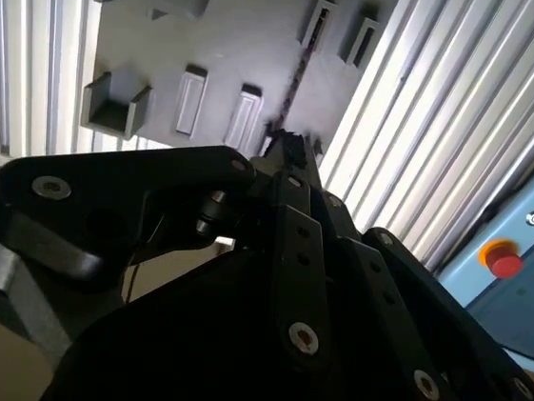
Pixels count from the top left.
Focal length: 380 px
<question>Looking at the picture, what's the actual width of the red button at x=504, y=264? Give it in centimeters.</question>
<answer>Roughly 3.0 centimeters.</answer>
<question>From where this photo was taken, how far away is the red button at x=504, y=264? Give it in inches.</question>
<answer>Roughly 13.7 inches.</answer>
